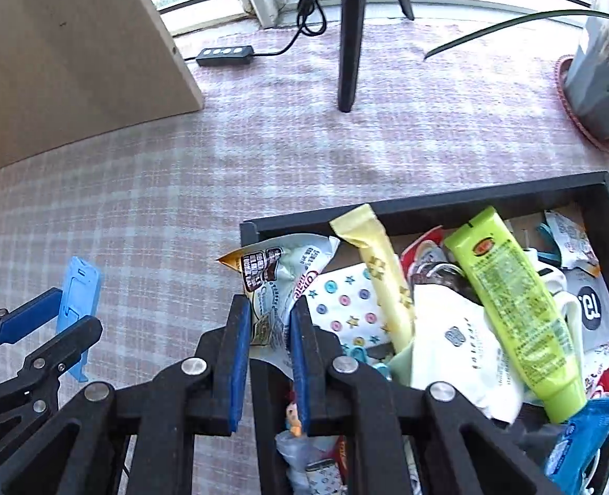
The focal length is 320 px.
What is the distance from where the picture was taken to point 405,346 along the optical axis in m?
0.168

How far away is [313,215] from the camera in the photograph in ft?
0.687

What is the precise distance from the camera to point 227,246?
0.865ft

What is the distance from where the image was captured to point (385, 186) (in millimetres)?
251

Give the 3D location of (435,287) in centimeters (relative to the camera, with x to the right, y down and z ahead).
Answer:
(8.0, 2.5, 18.3)

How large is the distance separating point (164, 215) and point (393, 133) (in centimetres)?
22.0

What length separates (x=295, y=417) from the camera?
19.6 centimetres

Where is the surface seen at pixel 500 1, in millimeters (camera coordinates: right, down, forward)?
(254, -286, 249)

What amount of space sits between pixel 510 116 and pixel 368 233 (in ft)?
0.698

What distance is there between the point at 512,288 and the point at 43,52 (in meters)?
0.425

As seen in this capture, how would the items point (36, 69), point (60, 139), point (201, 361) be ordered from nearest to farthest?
1. point (201, 361)
2. point (36, 69)
3. point (60, 139)

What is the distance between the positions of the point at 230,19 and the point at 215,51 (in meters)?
0.062

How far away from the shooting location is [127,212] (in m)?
0.285

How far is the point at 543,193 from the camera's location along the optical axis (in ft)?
0.627

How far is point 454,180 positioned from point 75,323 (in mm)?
297

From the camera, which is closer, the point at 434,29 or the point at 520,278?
the point at 520,278

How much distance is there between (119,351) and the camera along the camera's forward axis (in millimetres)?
263

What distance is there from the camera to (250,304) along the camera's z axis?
12.1 centimetres

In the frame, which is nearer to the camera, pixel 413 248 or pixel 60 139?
pixel 413 248

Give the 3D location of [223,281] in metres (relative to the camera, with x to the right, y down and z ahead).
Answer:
(-0.066, 0.029, 0.259)

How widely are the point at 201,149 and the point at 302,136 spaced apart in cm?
9.7

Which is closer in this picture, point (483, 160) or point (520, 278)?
point (520, 278)

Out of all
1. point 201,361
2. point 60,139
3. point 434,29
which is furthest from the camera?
point 60,139
